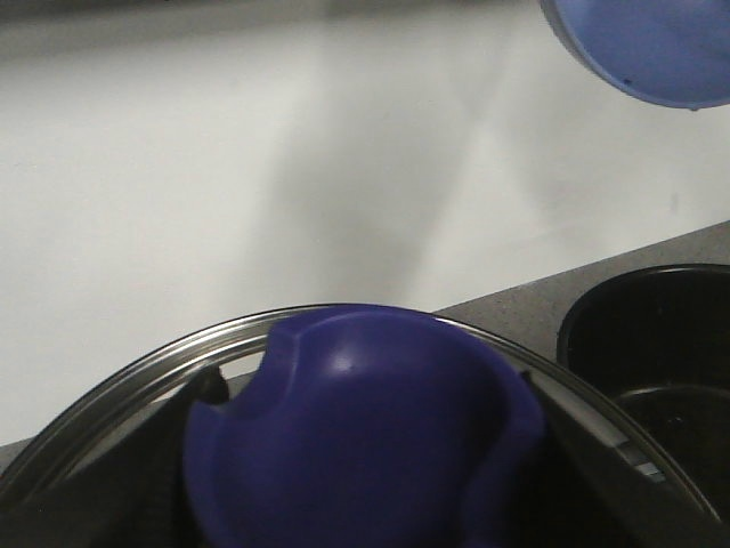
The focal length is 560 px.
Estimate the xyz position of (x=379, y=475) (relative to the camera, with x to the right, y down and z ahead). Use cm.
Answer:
(0.2, 3.8, 9.5)

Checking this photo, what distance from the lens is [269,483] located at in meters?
0.089

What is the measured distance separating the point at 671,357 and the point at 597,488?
1.065 feet

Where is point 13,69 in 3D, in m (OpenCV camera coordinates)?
(-0.192, -0.099, 0.310)

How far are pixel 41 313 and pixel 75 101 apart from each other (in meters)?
0.148

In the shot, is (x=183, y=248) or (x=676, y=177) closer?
(x=183, y=248)

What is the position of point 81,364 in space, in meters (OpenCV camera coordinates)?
(-0.206, 0.082, 0.412)

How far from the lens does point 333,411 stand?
4.00 inches

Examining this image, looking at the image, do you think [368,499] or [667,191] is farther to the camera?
[667,191]

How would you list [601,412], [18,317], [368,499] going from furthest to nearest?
[18,317] > [601,412] > [368,499]

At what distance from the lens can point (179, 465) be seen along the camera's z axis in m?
0.080

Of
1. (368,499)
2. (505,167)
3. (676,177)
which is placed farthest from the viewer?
(676,177)

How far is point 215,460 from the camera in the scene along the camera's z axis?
0.277 feet

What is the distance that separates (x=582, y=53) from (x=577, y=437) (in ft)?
0.732

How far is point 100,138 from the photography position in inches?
13.48

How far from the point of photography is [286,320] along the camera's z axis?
0.112 meters

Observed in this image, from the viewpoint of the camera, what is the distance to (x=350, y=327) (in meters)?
0.110

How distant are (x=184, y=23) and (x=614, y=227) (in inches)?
16.38

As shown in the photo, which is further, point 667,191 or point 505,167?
point 667,191

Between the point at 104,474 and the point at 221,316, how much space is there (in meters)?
0.376

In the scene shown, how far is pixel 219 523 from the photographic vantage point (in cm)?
7.7

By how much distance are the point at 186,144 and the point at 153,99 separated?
3.3 cm

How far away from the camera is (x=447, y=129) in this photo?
1.395 ft
